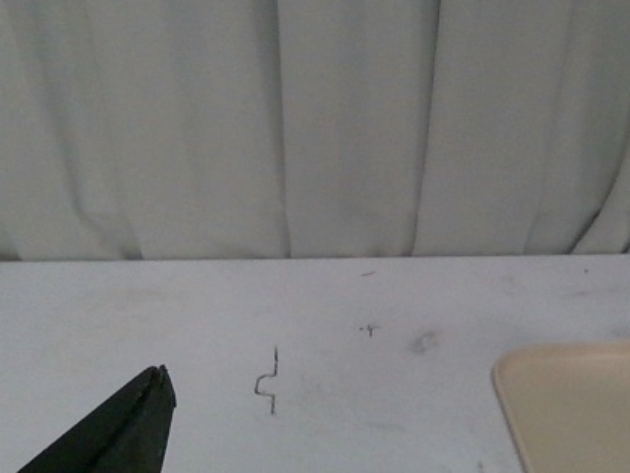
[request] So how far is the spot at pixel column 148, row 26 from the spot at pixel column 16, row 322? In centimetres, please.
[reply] ~27.0 cm.
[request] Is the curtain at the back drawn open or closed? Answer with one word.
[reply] Closed
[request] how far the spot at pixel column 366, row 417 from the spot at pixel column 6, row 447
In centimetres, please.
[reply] ~23.9 cm.
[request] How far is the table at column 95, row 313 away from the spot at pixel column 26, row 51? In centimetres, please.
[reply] ~21.6 cm.
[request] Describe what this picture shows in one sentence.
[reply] A marked white tabletop stands in front of a pale curtain, with a flat beige object with a rounded corner at the lower right and a black object poking in at the lower left.
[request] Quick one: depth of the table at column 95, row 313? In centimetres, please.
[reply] ~53.2 cm.
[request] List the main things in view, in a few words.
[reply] Curtain, white tabletop, beige rounded-corner object, black object
